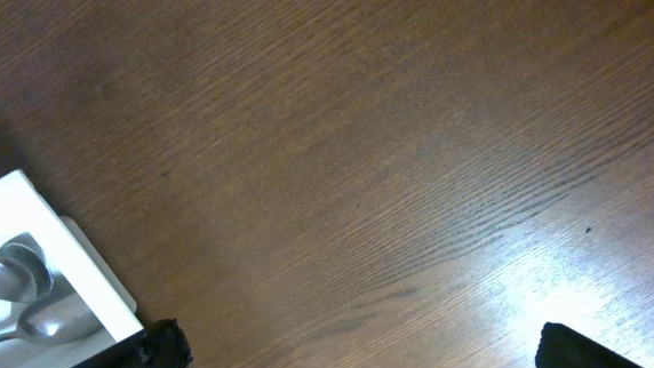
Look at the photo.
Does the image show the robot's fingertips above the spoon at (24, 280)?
No.
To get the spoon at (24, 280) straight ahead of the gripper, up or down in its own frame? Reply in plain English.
Go down.
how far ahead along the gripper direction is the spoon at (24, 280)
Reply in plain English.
Looks like 12.4 cm.
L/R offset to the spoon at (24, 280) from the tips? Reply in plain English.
Looks like 21.9 cm left.
